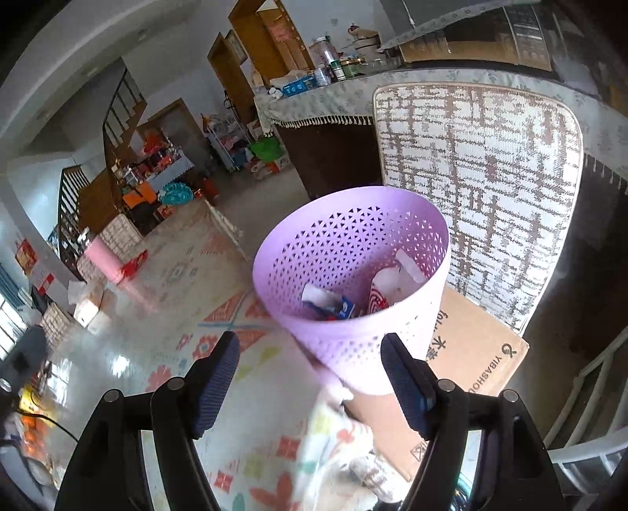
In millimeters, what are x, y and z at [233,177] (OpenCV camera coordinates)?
(-1243, -1529, 3589)

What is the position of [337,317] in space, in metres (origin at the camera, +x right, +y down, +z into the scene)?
(0.041, 0.067, 0.347)

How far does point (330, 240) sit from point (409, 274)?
0.13 metres

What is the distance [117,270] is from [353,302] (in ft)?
2.05

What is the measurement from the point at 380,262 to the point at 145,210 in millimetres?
2864

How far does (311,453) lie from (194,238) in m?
0.45

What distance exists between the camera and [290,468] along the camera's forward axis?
127 mm

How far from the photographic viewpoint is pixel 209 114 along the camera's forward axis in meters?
3.72

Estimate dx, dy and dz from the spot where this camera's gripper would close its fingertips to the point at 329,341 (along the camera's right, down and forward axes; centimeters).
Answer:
(1.5, 2.0, 6.2)

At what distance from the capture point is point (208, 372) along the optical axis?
0.264 ft

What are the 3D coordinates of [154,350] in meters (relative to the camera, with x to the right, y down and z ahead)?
(-0.214, 0.109, 0.270)

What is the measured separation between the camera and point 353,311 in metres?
0.37

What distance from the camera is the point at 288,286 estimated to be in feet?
1.05

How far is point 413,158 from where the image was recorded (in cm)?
40.4

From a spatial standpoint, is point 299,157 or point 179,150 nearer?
point 299,157

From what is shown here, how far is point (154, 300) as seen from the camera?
1.187 feet

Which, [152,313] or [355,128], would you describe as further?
[355,128]

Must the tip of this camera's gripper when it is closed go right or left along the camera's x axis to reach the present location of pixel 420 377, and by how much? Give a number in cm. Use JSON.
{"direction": "right", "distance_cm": 3.9}

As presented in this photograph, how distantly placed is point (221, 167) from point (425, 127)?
4382 mm

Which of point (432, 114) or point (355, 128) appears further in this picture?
point (355, 128)

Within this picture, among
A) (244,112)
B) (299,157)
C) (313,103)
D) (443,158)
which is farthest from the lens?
(244,112)

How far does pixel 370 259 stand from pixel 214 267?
0.797ft

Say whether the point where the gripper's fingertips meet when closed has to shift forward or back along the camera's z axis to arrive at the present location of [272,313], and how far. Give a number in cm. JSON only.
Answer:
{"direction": "forward", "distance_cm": 7.8}

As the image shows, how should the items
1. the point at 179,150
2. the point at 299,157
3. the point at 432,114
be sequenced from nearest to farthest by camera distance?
1. the point at 432,114
2. the point at 299,157
3. the point at 179,150

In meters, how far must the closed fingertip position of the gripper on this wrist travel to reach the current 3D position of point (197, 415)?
0.08

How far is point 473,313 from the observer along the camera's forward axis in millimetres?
368

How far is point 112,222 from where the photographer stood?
0.83 m
